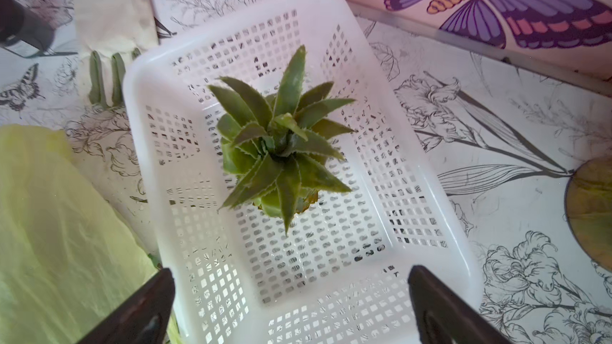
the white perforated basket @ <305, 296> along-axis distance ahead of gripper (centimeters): 12.9
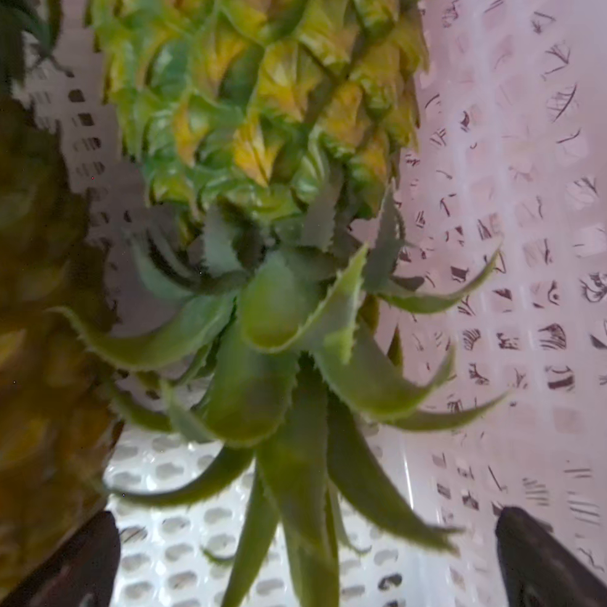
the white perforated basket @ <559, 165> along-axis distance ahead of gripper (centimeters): 4.3
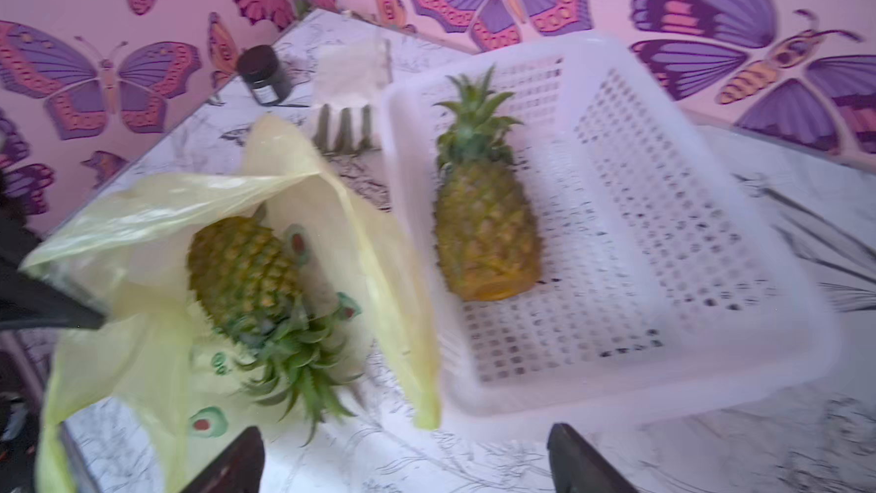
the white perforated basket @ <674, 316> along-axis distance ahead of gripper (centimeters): 19.5
